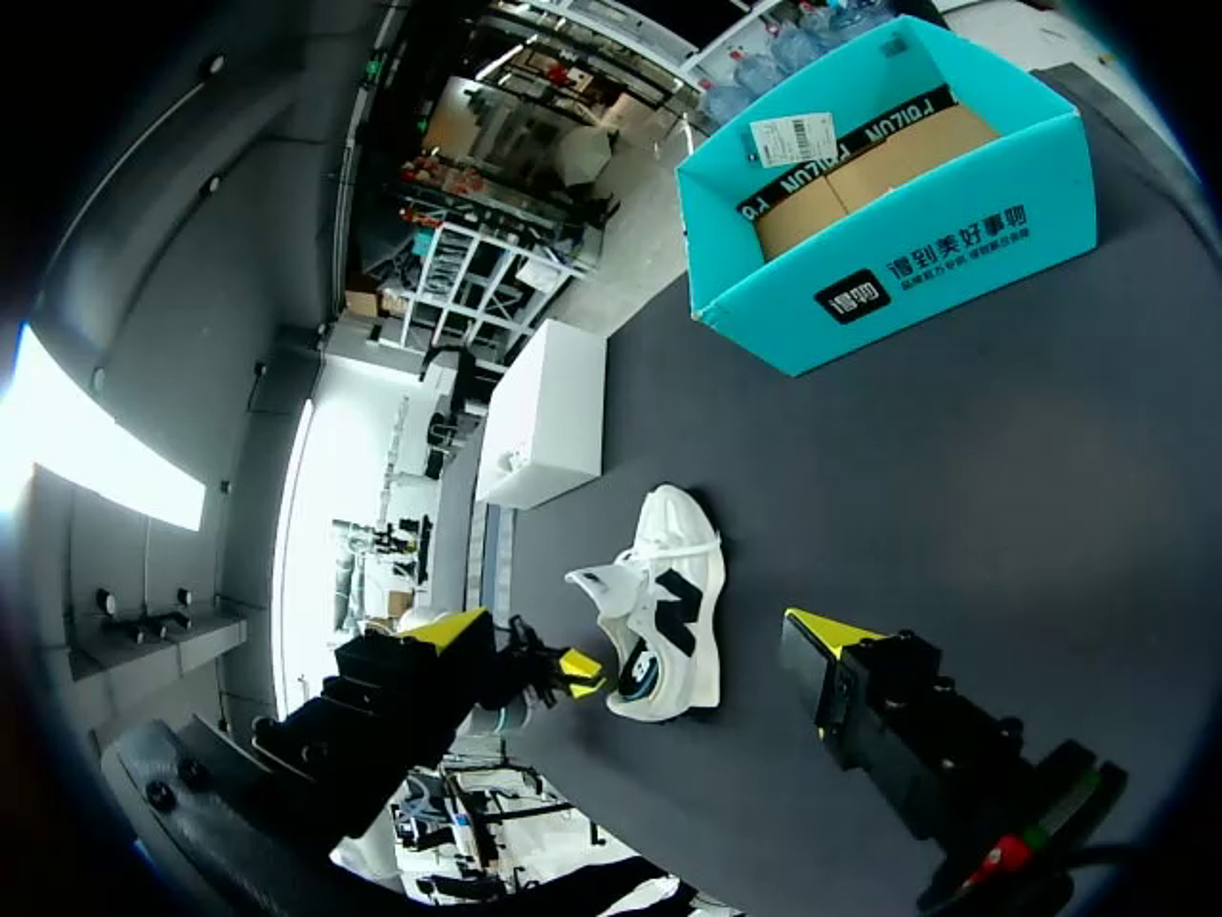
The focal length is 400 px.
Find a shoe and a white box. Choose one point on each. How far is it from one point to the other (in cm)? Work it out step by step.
Shoe: at (655, 597), depth ≈ 42.4 cm
White box: at (545, 409), depth ≈ 68.5 cm
Difference across the image ≈ 30.6 cm
Depth difference = 68.5 - 42.4 = 26.1 cm
Distance = √(difference across the image² + depth difference²) = √(30.6² + 26.1²) = 40.2 cm
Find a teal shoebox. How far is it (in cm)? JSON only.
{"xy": [854, 272], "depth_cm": 25.8}
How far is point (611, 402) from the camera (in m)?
0.75
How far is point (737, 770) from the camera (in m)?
0.36
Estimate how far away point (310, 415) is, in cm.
343.8
